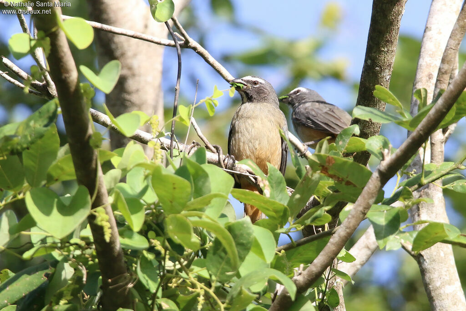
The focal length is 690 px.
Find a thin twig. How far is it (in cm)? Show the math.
Position in the image: (176, 86)
Endpoints: (169, 24), (172, 157)
Apparent span = sqrt((172 - 169)**2 + (157 - 24)**2) = 133 px
True span ~ 18.4 cm
Distance from the camera = focal length * true span / apparent span = 690 * 18.4 / 133 = 95.5 cm
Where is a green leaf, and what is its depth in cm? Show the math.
Position in the image: (262, 279)
Endpoints: (233, 286), (291, 279)
Apparent span = sqrt((291 - 233)**2 + (286 - 279)**2) = 58 px
True span ~ 6.1 cm
Distance from the camera = focal length * true span / apparent span = 690 * 6.1 / 58 = 72.6 cm
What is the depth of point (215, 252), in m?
0.754
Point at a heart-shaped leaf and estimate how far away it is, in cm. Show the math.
Position in the image: (58, 210)
Endpoints: (26, 206), (88, 212)
Apparent span = sqrt((88 - 26)**2 + (212 - 206)**2) = 62 px
True span ~ 6.4 cm
Distance from the camera = focal length * true span / apparent span = 690 * 6.4 / 62 = 71.2 cm
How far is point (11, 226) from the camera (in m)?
0.731
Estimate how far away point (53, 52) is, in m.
0.678
